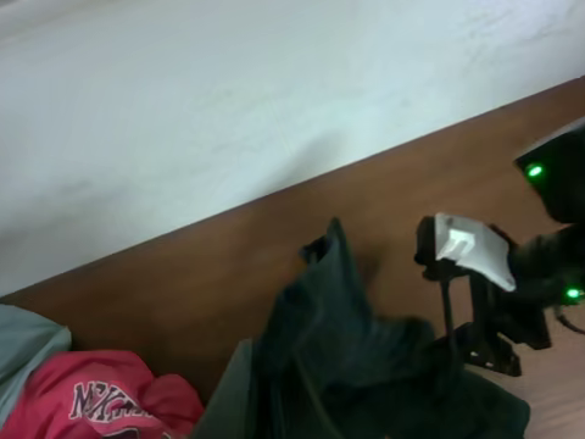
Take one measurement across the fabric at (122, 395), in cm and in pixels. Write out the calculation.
True size ≈ 22.1 cm
Opposite edges: (21, 395), (196, 395)
Size in the image = 196 - 21 = 175 px
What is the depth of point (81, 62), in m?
0.353
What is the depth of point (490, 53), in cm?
53.0
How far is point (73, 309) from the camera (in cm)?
58.9
